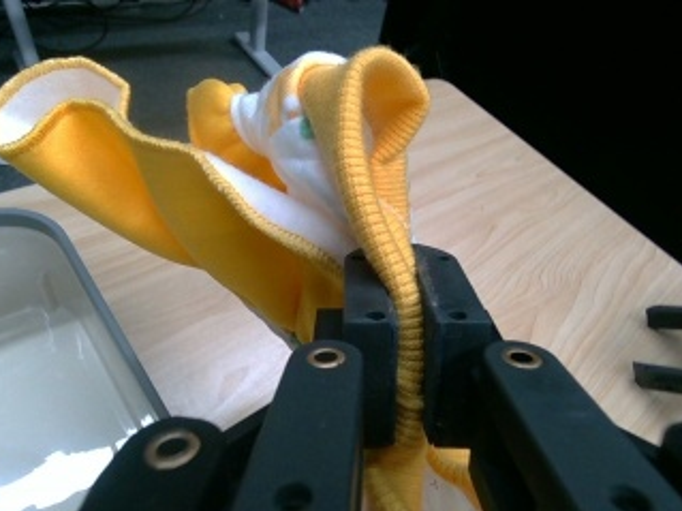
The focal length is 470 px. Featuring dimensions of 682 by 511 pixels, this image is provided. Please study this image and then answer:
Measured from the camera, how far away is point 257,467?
52 millimetres

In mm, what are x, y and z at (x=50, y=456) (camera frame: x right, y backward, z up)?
(-168, -269, -116)

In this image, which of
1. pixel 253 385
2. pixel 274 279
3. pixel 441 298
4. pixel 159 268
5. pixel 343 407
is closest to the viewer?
pixel 343 407

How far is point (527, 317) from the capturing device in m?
0.410

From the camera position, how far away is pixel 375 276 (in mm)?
95

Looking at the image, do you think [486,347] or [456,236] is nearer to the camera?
[486,347]

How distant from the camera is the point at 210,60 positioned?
68.70 inches

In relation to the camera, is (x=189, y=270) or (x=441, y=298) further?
(x=189, y=270)

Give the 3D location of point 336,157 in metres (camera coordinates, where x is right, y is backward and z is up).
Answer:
(-0.001, -0.092, 0.020)

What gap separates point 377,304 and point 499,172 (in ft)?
1.642

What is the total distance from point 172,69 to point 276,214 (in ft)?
5.835

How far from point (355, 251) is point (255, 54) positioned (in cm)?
185.6

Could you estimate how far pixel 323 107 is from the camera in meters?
0.097

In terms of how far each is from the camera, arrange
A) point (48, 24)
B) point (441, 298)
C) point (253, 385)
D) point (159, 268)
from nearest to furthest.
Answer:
point (441, 298) → point (253, 385) → point (159, 268) → point (48, 24)

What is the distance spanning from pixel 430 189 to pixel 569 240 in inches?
6.25

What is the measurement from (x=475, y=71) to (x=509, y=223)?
3.007ft

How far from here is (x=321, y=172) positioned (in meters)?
0.107

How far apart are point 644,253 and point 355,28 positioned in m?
1.977

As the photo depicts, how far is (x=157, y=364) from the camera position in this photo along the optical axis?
12.50 inches

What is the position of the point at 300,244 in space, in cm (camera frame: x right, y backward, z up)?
(-1.0, -11.6, 0.3)

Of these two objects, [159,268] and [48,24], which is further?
[48,24]

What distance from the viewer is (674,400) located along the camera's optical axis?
1.270 feet

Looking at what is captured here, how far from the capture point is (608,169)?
3.224ft
